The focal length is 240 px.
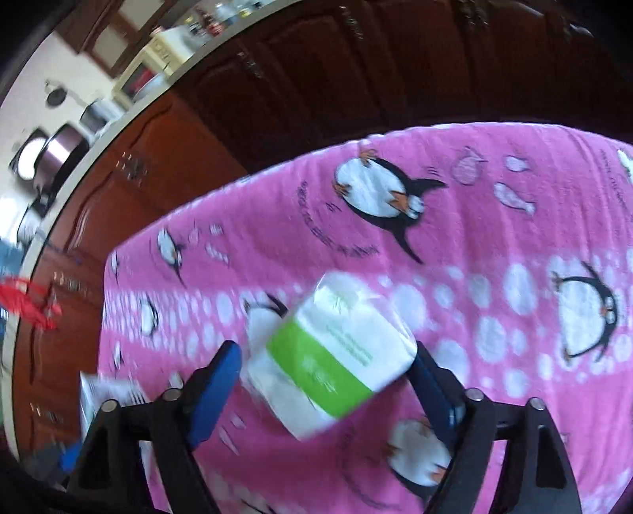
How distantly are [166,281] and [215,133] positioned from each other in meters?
1.070

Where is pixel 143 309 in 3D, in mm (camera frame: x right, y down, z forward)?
(-217, 35, 245)

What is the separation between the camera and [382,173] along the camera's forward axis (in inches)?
4.32

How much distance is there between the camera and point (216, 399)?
8.1 centimetres

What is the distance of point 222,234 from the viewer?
16.2cm

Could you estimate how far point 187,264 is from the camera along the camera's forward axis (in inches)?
7.45

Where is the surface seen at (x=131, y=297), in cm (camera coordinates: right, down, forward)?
(-25.4, 2.2, 26.0)

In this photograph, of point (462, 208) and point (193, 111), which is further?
point (193, 111)

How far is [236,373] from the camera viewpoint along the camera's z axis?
0.345 ft

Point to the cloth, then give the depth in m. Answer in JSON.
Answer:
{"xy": [474, 221], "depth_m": 0.094}

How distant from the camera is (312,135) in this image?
929 mm

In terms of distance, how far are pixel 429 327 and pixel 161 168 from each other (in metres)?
1.007

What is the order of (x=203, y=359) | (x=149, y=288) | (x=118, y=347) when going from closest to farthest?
(x=203, y=359) → (x=149, y=288) → (x=118, y=347)

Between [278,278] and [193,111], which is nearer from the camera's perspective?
[278,278]

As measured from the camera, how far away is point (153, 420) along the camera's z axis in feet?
0.176

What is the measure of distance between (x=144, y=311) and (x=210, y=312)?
0.139 meters

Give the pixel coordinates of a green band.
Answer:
[320, 370]

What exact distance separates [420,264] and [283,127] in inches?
41.43

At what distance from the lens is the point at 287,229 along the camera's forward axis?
0.138 metres
